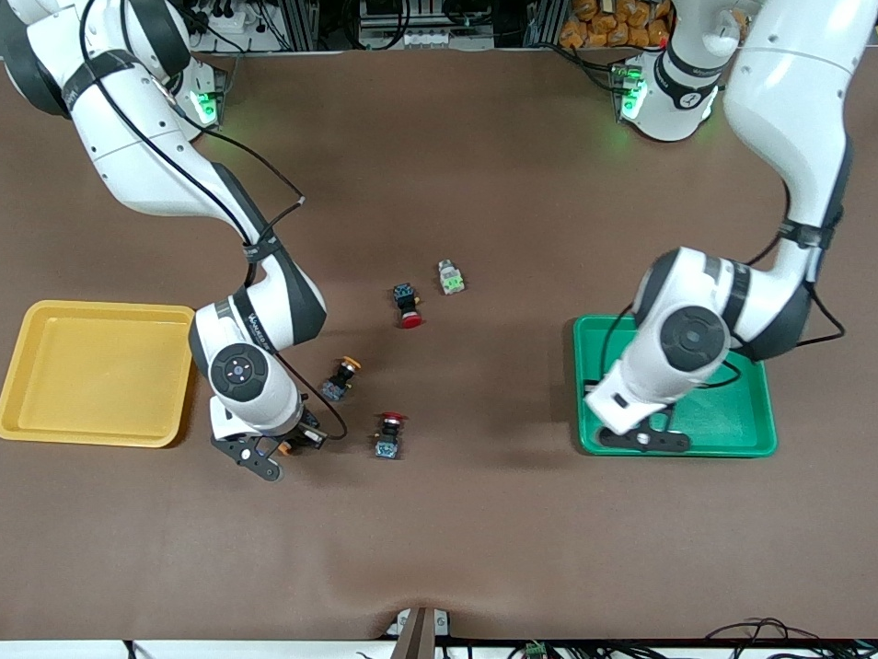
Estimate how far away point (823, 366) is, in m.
1.091
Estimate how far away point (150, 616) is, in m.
0.966
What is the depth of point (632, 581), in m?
0.970
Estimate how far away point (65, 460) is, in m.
1.052
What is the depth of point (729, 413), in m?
1.059
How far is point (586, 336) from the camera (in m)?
1.105
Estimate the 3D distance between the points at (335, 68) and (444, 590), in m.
1.088
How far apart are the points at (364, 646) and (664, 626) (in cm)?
47.2
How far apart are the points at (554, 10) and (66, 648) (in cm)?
217.2
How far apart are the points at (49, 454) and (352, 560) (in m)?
0.570
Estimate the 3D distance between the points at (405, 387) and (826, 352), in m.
0.772
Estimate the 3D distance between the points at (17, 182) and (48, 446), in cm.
58.1
